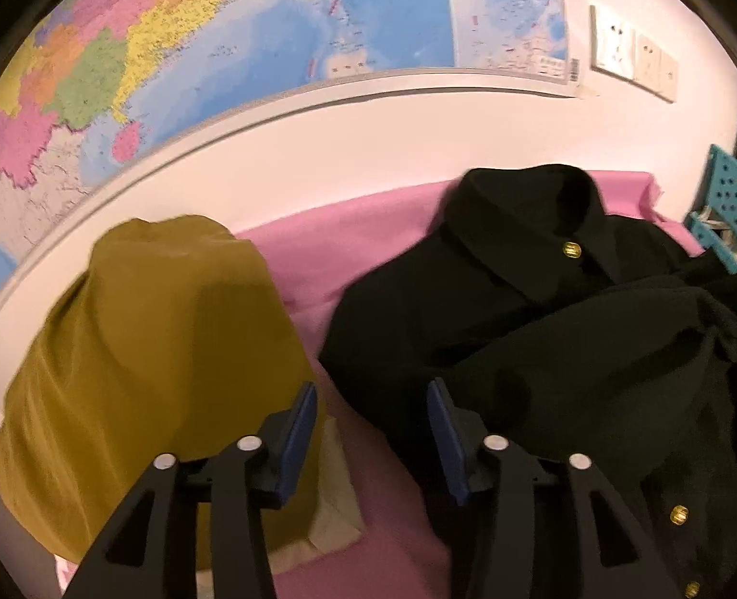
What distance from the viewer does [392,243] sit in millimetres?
307

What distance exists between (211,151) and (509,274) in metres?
0.276

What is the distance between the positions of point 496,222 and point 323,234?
0.165 meters

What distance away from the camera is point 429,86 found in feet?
0.720

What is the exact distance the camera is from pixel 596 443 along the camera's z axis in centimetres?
10.6

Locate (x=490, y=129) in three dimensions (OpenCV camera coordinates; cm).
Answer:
(13.1, -18.3, 26.1)

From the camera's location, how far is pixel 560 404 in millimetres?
125

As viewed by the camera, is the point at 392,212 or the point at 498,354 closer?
the point at 498,354

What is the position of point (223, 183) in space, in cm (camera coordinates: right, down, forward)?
(-14.1, -11.5, 24.9)

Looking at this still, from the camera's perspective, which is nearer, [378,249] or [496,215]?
[496,215]

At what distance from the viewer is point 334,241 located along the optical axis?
29.5cm

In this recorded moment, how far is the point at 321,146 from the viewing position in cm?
24.9

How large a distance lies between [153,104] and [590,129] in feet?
1.622

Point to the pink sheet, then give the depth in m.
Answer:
[321, 251], 0.294 m

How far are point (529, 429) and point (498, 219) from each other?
0.170 metres

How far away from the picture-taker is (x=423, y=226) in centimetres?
30.4

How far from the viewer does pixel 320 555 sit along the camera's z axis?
110mm

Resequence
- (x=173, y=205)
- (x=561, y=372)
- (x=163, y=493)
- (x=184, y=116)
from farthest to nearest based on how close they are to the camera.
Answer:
(x=173, y=205) > (x=184, y=116) > (x=561, y=372) > (x=163, y=493)
